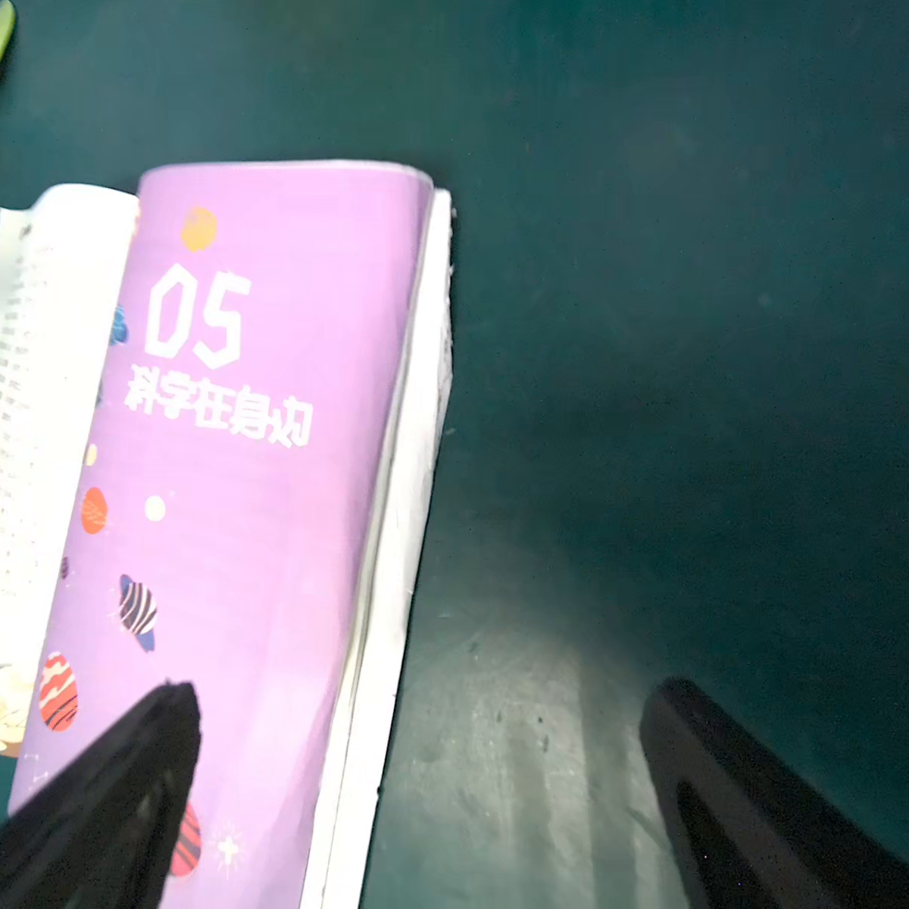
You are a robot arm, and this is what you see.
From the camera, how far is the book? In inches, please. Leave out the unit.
7.4
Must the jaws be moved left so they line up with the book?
yes
